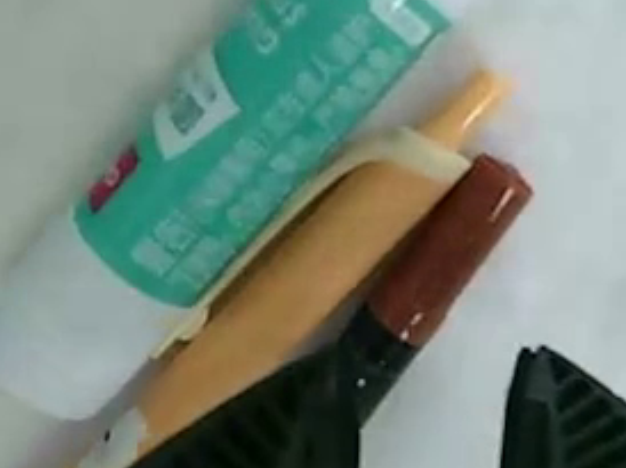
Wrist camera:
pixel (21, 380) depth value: 5.7in
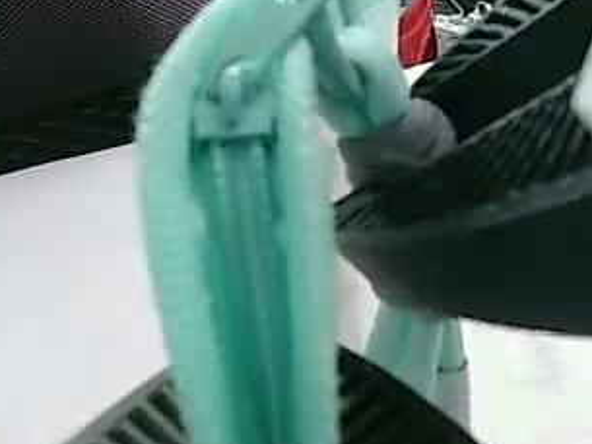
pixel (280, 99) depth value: 4.0in
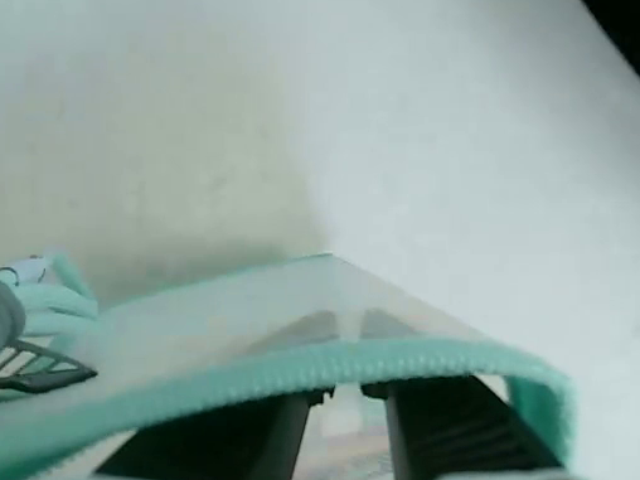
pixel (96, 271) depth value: 11.9in
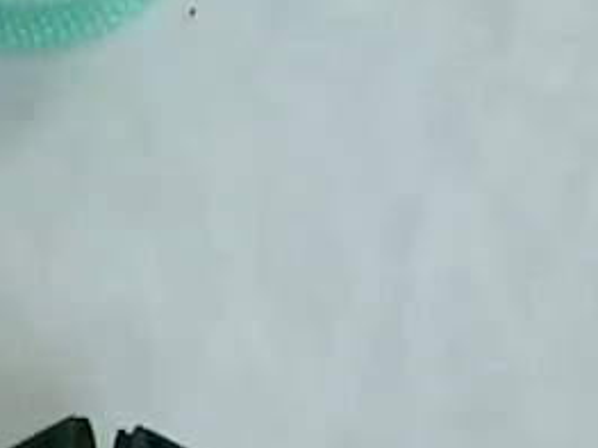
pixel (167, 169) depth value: 6.8in
